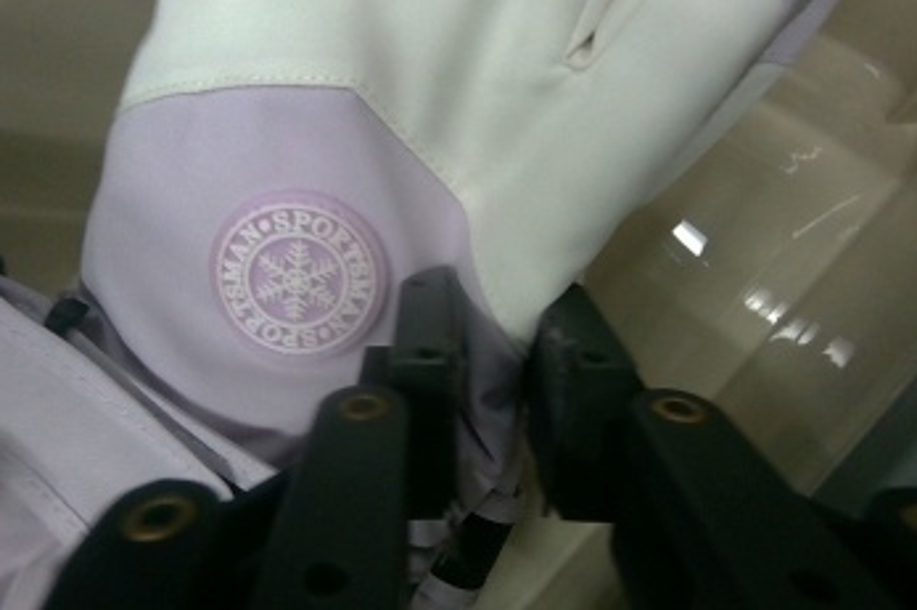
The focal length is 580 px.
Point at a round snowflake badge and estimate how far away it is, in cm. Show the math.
Location: (297, 252)
Opposite edges: (215, 273), (384, 273)
Apparent span = 384 - 215 = 169 px
Actual span: about 2.4 cm
Depth = focal length * actual span / apparent span = 580 * 2.4 / 169 = 8.2 cm
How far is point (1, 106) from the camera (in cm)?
14.6
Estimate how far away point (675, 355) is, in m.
0.149
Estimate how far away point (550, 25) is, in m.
0.074
